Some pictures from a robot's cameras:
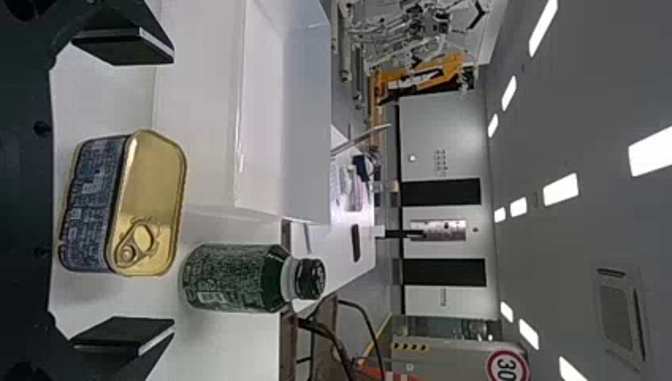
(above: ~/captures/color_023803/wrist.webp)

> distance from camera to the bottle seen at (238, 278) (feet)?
1
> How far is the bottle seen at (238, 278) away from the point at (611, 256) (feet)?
13
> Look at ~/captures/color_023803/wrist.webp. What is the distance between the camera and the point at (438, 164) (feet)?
25
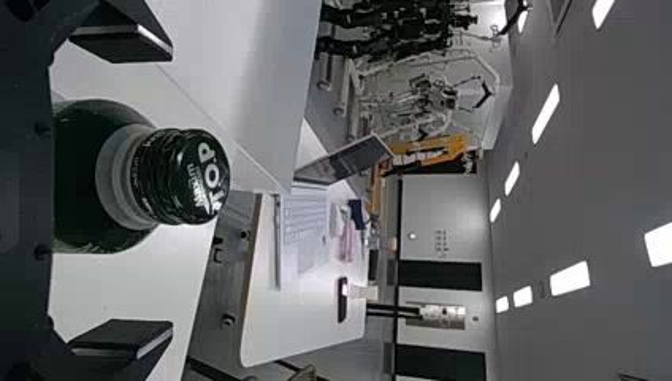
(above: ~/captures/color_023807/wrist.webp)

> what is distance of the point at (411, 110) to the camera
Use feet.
14
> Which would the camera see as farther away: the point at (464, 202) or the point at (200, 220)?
point at (464, 202)
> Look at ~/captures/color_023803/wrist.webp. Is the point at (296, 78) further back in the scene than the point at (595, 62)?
No.
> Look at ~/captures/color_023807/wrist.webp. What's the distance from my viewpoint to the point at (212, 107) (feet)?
1
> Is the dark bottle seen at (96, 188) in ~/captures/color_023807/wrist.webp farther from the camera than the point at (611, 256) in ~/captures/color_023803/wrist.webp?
No.
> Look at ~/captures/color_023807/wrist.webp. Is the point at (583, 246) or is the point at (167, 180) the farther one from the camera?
point at (583, 246)
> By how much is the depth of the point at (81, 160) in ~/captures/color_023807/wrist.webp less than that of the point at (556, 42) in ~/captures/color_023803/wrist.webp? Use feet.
14
